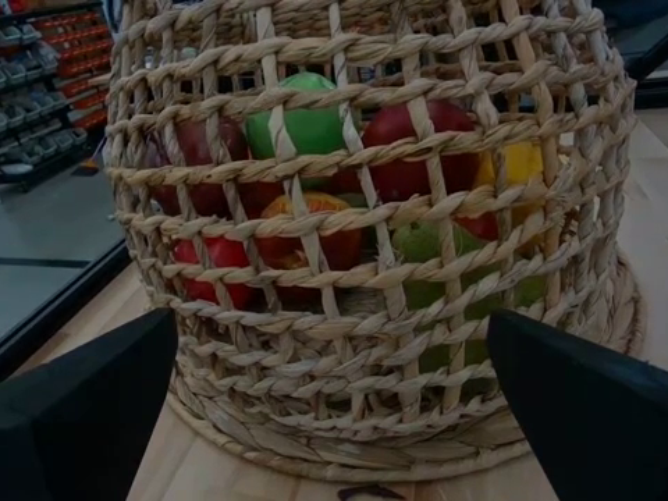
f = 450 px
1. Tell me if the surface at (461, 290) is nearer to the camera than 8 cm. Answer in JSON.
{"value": false}
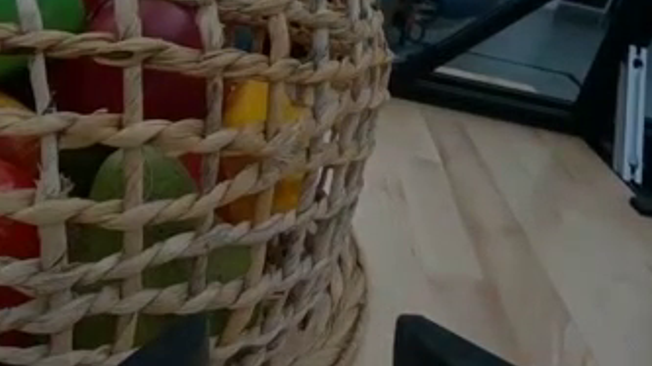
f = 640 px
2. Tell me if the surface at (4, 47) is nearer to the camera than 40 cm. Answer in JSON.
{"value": true}
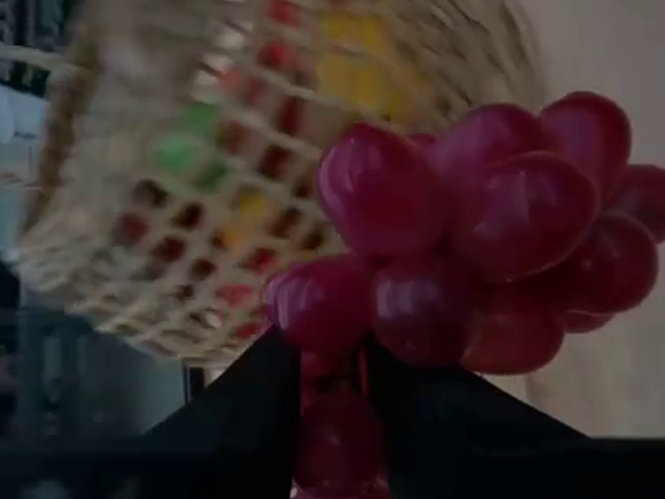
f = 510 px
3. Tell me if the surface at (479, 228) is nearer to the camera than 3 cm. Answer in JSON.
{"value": false}
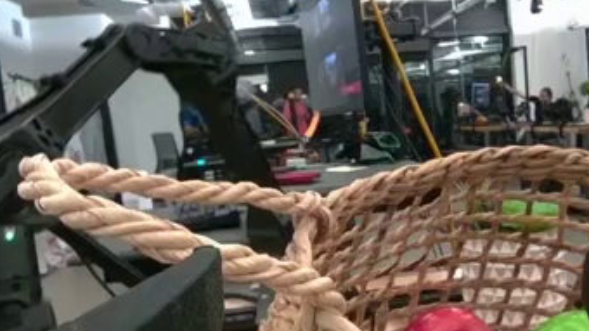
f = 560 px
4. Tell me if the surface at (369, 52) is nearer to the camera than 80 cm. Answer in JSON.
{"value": false}
